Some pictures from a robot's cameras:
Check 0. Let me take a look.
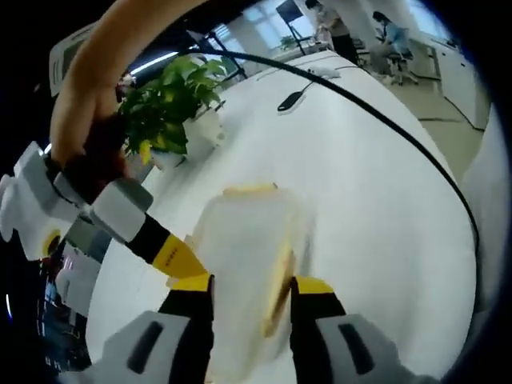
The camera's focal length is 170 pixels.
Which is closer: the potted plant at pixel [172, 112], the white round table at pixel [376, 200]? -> The white round table is nearer.
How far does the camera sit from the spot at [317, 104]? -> Close to 14.0 in.
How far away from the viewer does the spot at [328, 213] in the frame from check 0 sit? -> That's 7.3 in.
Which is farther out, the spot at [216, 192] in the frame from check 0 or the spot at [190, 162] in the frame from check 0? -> the spot at [190, 162] in the frame from check 0
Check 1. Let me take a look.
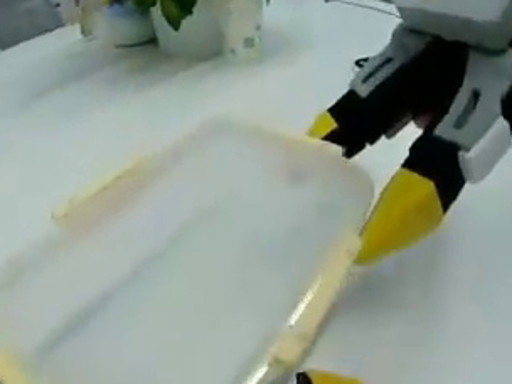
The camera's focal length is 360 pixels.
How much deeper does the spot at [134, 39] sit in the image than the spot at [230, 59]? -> Roughly 3.5 in.
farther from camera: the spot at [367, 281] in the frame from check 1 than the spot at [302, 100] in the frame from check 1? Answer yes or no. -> no
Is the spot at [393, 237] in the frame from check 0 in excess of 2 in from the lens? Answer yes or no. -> yes
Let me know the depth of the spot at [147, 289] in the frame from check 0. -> The depth is 10.6 in.
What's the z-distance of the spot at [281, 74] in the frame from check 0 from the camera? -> Maybe 31.1 in.
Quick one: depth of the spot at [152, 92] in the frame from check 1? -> Around 17.0 in.
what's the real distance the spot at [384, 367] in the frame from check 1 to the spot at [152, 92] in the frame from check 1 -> It's about 15.8 in.
